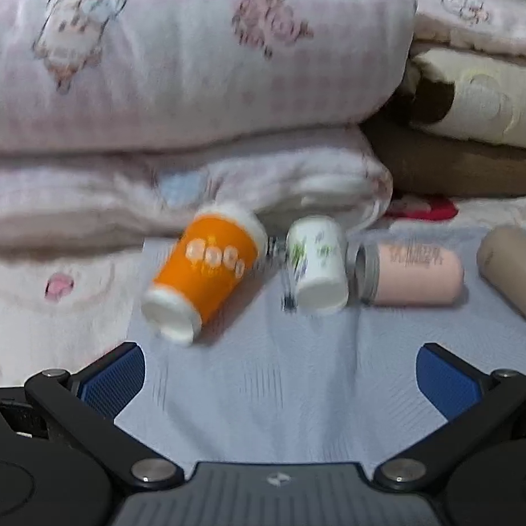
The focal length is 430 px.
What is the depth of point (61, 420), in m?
0.072
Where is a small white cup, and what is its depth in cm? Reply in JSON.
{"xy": [316, 266], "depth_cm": 41.6}
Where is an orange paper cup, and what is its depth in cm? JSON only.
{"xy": [203, 271], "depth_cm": 39.3}
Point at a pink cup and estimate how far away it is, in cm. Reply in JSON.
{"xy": [409, 273], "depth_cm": 41.8}
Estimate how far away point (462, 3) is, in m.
0.559
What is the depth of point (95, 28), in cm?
37.4
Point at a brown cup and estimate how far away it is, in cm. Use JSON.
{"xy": [521, 271], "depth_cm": 42.3}
